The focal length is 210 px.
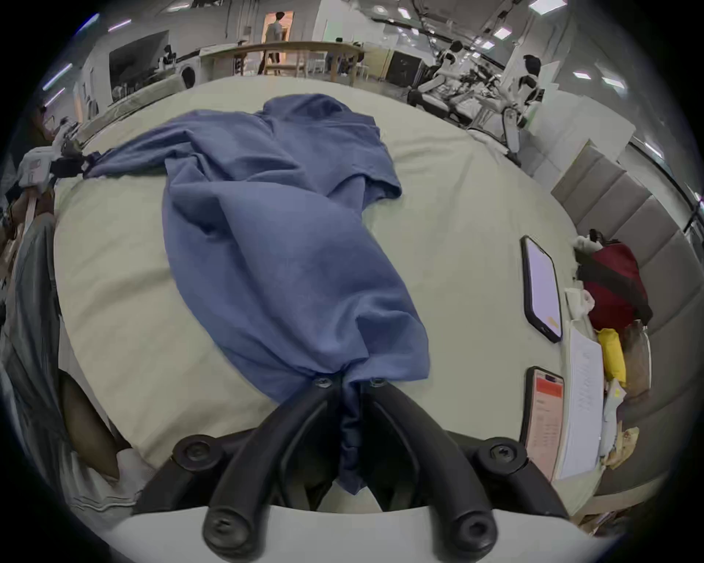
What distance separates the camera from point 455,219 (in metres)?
0.216

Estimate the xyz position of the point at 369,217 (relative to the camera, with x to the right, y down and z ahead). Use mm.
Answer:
(16, -60, 186)

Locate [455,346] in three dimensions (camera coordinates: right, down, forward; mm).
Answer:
(76, 48, 136)

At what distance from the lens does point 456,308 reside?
15.4 centimetres

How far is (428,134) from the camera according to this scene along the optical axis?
40.3 centimetres

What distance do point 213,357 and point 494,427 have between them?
20.2 cm

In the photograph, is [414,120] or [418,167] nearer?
[418,167]

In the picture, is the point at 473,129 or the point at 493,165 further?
the point at 473,129

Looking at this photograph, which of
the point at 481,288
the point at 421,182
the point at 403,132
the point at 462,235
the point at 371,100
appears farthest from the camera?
the point at 371,100

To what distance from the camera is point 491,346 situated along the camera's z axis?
14.2cm

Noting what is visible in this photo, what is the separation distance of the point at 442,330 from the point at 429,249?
7.5cm

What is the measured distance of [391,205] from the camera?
20.1 cm

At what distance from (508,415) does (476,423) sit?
0.120 ft

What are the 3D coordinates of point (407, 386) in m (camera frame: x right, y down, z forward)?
(0.032, 0.060, 0.107)

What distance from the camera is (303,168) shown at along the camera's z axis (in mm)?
190

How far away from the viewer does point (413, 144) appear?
12.70 inches

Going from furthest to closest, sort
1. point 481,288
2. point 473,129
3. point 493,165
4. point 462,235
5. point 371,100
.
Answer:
1. point 473,129
2. point 371,100
3. point 493,165
4. point 462,235
5. point 481,288

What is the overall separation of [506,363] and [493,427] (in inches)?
2.22

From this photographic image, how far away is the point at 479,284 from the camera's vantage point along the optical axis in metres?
0.173

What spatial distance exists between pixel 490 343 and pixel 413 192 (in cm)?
18.1

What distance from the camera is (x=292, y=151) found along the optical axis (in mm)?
201

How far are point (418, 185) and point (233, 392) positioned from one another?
0.906ft

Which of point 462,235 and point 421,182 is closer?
point 462,235
